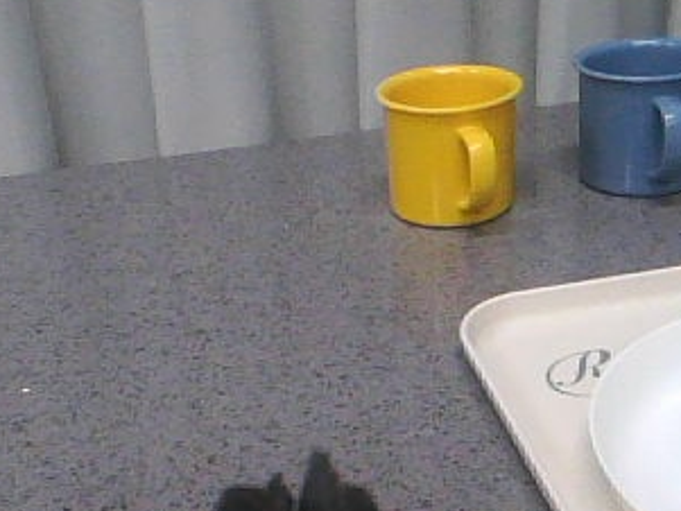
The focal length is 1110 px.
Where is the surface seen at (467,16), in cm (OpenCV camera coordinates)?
(8.5, -16.0, 76.3)

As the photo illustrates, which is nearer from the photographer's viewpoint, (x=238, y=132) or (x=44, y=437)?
(x=44, y=437)

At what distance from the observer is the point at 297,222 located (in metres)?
0.62

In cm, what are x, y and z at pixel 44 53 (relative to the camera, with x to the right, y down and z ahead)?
(-19.3, -13.1, 72.4)

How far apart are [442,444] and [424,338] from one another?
8.3 cm

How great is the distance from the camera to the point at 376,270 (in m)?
0.56

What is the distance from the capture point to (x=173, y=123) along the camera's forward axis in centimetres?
74.5

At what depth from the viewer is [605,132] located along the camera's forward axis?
0.62 metres

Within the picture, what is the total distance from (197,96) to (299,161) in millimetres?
86

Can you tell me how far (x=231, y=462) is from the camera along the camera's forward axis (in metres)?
0.42

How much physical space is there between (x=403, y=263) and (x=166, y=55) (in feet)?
0.84

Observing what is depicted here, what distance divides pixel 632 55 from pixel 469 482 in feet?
1.11

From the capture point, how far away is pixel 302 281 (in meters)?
0.56

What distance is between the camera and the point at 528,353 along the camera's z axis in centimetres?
47.1

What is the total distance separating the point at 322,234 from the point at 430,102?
98 millimetres

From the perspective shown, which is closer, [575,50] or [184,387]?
[184,387]

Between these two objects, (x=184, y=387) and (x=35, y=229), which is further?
(x=35, y=229)

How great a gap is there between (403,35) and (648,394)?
39.0 cm

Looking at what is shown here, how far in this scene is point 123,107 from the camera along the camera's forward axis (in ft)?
2.45

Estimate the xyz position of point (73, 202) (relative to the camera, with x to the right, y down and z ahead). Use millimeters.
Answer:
(-165, -33, 682)

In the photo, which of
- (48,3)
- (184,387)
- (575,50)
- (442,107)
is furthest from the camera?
(575,50)

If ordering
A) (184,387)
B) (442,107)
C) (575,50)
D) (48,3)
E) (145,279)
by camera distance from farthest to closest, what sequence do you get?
(575,50)
(48,3)
(442,107)
(145,279)
(184,387)

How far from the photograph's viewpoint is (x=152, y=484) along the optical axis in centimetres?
40.7
